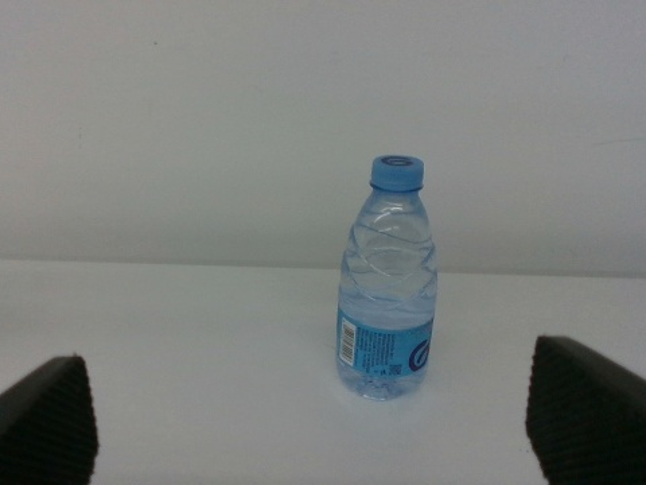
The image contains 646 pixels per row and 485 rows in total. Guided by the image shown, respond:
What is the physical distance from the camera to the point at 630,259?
0.68m

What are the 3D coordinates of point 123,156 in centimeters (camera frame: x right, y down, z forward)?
(-20.6, -8.8, 61.6)

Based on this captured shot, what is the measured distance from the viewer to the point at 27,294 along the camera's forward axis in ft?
1.77

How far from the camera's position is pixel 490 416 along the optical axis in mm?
427

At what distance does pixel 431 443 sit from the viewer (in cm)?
40.1

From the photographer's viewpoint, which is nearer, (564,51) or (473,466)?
(473,466)

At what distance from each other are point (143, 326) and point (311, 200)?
22.7 cm

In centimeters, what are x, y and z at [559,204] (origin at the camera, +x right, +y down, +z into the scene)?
(24.4, -4.0, 65.2)

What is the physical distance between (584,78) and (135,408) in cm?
49.8

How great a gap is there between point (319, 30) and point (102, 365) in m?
0.35

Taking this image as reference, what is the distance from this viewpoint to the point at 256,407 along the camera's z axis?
0.42 meters

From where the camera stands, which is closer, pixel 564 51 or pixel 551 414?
pixel 551 414

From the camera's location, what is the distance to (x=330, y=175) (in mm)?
632

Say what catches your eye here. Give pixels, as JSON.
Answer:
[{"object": "water bottle", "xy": [389, 291]}]

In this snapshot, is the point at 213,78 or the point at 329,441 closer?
the point at 329,441

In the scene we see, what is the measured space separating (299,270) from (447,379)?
21.2 centimetres

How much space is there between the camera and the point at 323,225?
0.66m

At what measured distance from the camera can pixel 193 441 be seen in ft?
1.28
